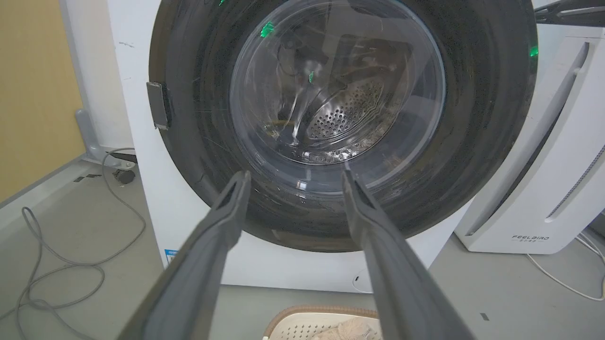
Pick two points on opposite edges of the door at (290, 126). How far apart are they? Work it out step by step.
Physical size ~ 47.7 cm
Endpoints: (160, 126), (522, 126)
Size in pixels = 522 - 160 = 362 px
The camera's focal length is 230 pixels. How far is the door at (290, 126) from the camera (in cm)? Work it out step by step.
Distance from the camera = focal length * physical size / size in pixels = 230 * 47.7 / 362 = 30.3 cm
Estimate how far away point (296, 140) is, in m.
0.414
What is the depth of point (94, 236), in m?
0.656
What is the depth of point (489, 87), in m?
0.280
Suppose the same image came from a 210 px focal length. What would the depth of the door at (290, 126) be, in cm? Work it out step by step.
Distance from the camera = focal length * physical size / size in pixels = 210 * 47.7 / 362 = 27.7 cm
